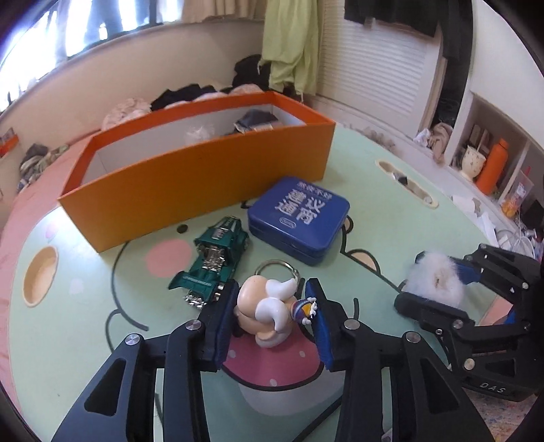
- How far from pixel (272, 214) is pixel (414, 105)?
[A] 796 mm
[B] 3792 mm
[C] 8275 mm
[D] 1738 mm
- A
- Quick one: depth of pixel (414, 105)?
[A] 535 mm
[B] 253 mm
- A
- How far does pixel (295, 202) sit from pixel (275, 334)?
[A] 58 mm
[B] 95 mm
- B
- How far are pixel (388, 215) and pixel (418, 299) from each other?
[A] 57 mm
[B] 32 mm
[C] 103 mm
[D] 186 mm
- C
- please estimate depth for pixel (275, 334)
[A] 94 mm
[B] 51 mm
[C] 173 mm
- A
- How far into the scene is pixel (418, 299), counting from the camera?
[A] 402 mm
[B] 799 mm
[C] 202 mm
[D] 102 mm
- D
